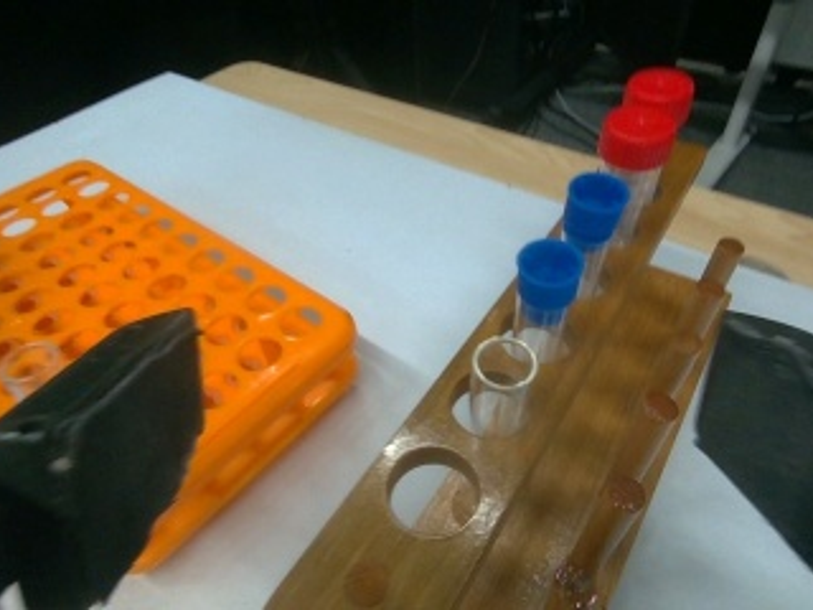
Prompt: How wide do my fingers need to spread to hold the blue-capped test tube near (550, 260) (cm)?
Response: 1.4

